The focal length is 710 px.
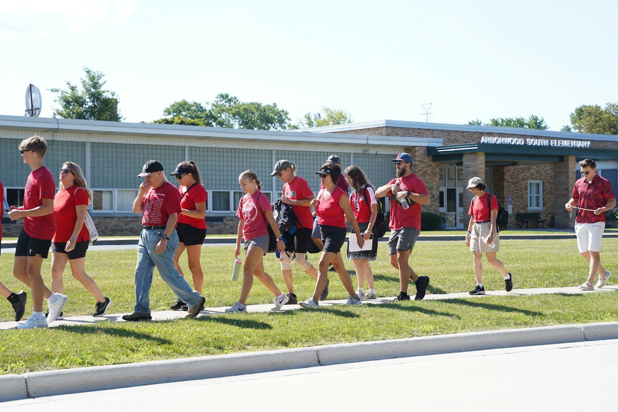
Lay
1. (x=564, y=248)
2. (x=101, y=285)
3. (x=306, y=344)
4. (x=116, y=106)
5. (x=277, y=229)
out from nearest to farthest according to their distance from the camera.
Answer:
(x=306, y=344)
(x=277, y=229)
(x=101, y=285)
(x=564, y=248)
(x=116, y=106)

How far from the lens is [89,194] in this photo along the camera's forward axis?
838 centimetres

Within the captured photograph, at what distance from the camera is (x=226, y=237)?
27.6 meters

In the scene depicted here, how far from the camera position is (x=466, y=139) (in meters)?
41.7

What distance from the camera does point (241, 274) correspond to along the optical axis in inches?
518

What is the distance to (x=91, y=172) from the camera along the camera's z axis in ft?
97.5

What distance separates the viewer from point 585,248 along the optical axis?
11656 millimetres

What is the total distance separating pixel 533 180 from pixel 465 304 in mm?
36765

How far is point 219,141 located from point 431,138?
479 inches

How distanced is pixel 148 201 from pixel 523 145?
32.7 meters

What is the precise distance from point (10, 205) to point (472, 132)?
2586cm

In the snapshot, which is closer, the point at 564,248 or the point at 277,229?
the point at 277,229

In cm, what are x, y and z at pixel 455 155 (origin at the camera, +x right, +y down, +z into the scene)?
(771, -264, 3744)

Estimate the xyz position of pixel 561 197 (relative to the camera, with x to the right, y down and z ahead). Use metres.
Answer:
(14.50, -0.51, 40.91)

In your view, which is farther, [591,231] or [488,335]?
[591,231]

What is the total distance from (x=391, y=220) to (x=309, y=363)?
3698mm

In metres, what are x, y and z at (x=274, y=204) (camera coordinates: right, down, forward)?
(-0.49, -0.03, 10.17)

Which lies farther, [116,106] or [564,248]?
[116,106]

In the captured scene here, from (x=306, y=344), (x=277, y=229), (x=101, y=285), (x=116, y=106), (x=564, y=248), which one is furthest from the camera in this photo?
(x=116, y=106)

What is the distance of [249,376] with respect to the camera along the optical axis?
6398 millimetres

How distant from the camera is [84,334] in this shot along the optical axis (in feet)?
23.1

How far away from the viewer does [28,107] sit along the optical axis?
2892 cm

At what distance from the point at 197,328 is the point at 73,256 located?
186cm
